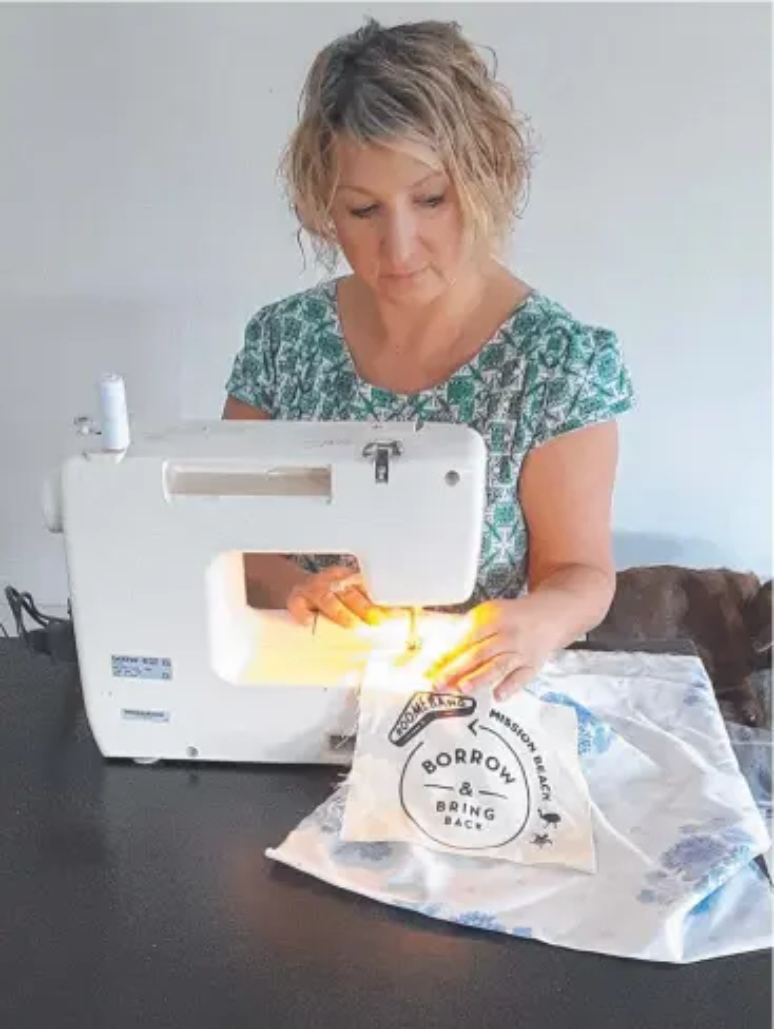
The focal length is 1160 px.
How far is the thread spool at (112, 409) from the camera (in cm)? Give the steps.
Edges: (112, 374), (117, 453)
True size: about 6.7 cm
Size in the image = sqrt((117 - 112)^2 + (453 - 374)^2) = 79 px
Distance = focal length * true size / size in the image = 1160 * 6.7 / 79 = 98.4 cm
